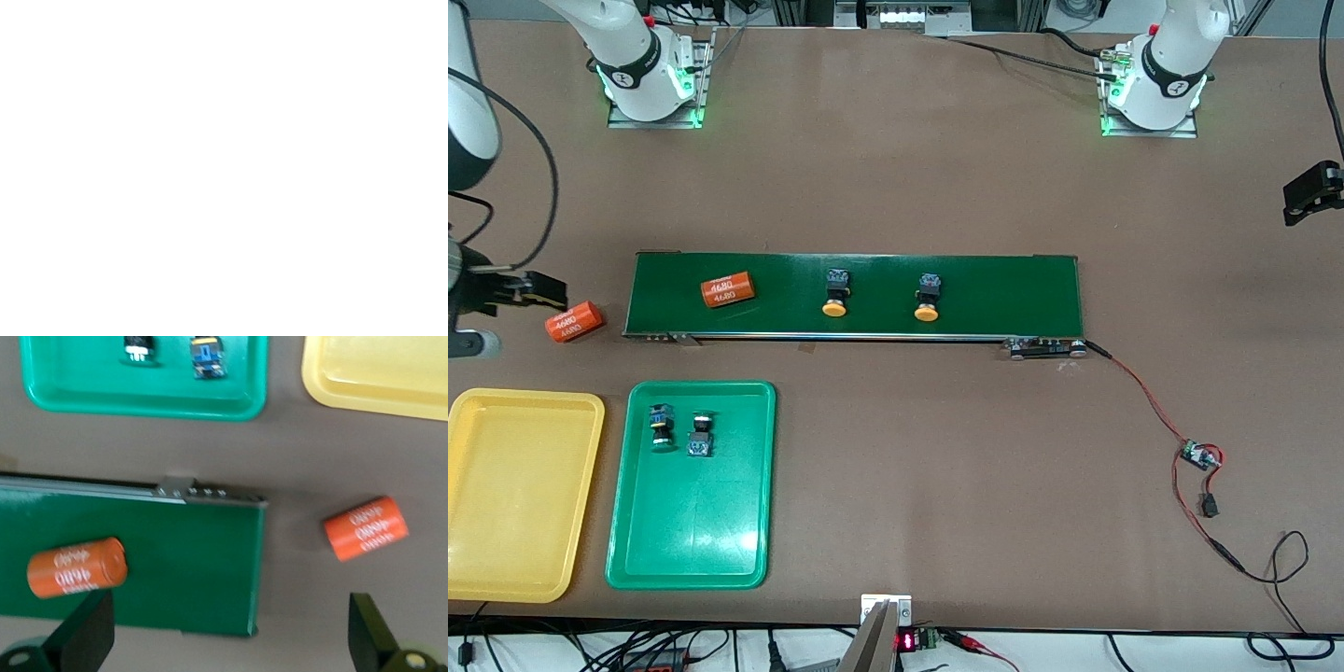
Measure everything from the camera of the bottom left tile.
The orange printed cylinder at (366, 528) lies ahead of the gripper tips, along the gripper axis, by 26.4 cm.
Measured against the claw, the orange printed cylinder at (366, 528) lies right.
